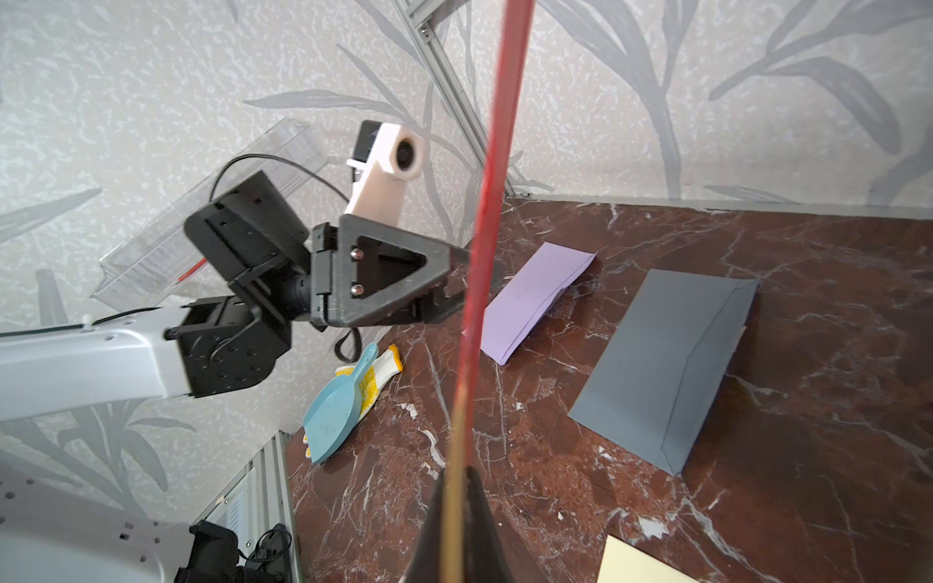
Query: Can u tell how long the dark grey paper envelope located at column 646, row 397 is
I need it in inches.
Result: 8.6 inches.
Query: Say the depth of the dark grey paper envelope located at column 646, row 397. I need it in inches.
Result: 13.5 inches.
